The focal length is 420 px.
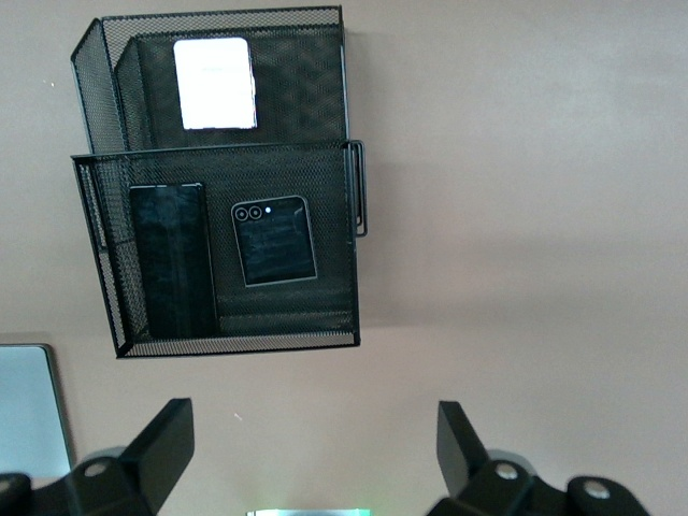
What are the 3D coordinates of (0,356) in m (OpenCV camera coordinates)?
(-0.479, 0.134, 0.570)

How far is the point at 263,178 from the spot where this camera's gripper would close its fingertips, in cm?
27.4

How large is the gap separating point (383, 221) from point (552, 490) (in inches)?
17.31

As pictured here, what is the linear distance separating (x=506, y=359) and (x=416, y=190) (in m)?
0.27

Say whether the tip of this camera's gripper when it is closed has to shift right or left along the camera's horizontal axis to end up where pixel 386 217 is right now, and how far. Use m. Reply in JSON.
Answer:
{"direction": "right", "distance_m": 0.061}

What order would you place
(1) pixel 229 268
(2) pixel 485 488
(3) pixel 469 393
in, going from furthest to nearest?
(3) pixel 469 393 → (1) pixel 229 268 → (2) pixel 485 488

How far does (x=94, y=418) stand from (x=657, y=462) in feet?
2.77

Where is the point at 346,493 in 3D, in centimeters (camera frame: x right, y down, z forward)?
(0.0, 36.2, 63.8)

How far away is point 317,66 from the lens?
1.583ft

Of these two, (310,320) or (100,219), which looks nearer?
(100,219)

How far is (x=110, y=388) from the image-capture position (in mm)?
590

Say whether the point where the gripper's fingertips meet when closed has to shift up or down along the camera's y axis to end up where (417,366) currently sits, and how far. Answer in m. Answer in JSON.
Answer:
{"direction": "down", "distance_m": 0.089}

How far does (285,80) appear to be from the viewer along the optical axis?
1.597ft

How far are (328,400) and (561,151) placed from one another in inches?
17.85

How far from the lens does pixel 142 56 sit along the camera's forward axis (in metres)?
0.48

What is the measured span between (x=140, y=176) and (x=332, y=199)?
183 millimetres

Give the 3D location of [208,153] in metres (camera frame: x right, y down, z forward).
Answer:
(-0.128, -0.099, 0.384)

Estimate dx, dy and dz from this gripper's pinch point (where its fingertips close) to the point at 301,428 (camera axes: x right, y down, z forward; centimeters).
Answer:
(-5.5, 18.7, 44.3)

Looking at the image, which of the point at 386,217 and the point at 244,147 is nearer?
the point at 244,147

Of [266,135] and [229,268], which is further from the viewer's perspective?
[266,135]

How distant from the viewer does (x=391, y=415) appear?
0.60m

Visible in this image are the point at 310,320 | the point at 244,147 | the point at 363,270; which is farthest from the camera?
the point at 363,270

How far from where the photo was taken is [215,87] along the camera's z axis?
0.42m

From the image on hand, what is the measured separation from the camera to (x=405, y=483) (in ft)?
2.08

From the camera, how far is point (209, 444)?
61.4 centimetres

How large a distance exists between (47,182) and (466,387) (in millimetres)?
617

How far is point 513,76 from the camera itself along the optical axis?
49.0 cm
